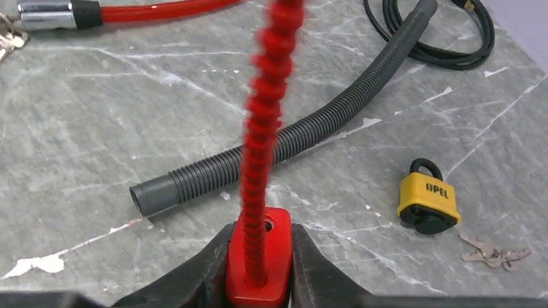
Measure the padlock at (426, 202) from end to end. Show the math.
Actual size ≈ 5.3 cm
Endpoints: (406, 176), (446, 228)
Size in the image = √((446 - 406)² + (228 - 176)²) = 66 px
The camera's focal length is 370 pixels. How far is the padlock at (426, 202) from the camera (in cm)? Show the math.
Distance = focal length · actual size / size in the image = 370 · 5.3 / 66 = 29.7 cm
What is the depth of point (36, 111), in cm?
28.2
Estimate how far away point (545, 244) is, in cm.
34.7
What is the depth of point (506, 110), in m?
0.42
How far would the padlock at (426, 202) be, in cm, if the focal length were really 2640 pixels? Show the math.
Distance = focal length · actual size / size in the image = 2640 · 5.3 / 66 = 212.0 cm
